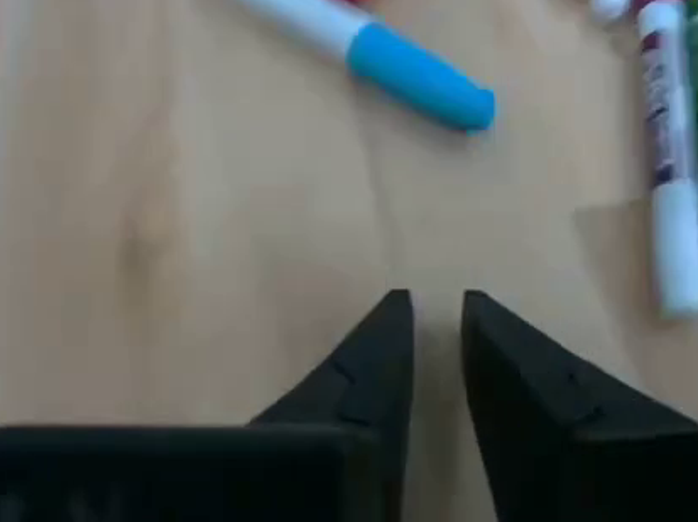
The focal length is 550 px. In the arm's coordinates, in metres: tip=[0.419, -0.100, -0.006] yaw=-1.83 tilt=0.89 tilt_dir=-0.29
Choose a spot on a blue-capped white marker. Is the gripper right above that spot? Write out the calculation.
Blue-capped white marker: at (350, 39)
Spot straight below the gripper: (437, 324)
Gap right in the image ≈ -0.020 m
Gap up in the image ≈ 0.067 m
Image right, in the arm's axes = (cos(yaw), sin(yaw)) = (cos(-1.83), sin(-1.83)) = (-0.256, -0.967)
Image up, in the arm's axes = (-sin(yaw), cos(yaw)) = (0.967, -0.256)
Move = gap right × image right + gap up × image up = -0.020 × (-0.256, -0.967) + 0.067 × (0.967, -0.256) = (0.070, 0.002) m
Goal = tip + move = (0.419, -0.100) + (0.070, 0.002) = (0.489, -0.098) m
Distance to move = √(0.070² + 0.002²) = 0.070 m
Lined up (within 0.02 m)? 0.070 ≥ 0.02, so no
